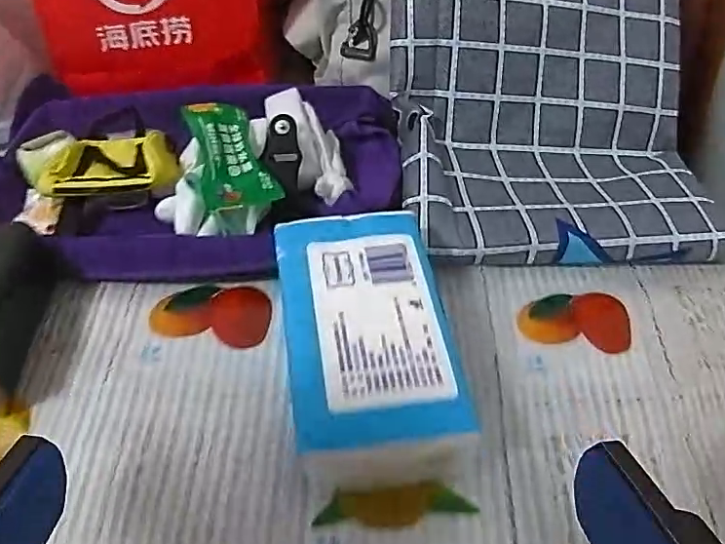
<question>Please state which is smaller in reality, the blue tissue pack or the grey checked cloth at [533, 31].
(A) the grey checked cloth
(B) the blue tissue pack</question>
<answer>(B)</answer>
<question>camera frame: the location of the blue tissue pack at [376, 383] relative to the grey checked cloth at [533, 31], as left/right, up/down, forward/back distances?
(A) left by 14.9 cm, down by 25.4 cm, back by 16.1 cm
(B) left by 14.9 cm, up by 25.4 cm, back by 16.1 cm
(C) right by 14.9 cm, down by 25.4 cm, back by 16.1 cm
(D) right by 14.9 cm, up by 25.4 cm, back by 16.1 cm</question>
<answer>(A)</answer>
<question>Which way must the blue tissue pack move to reach the purple towel at [127, 247], left or right?
(A) left
(B) right</question>
<answer>(A)</answer>
<question>For moving the purple towel at [127, 247] to the grey checked cloth at [533, 31], state the direction in the image: up or down.
(A) down
(B) up</question>
<answer>(B)</answer>
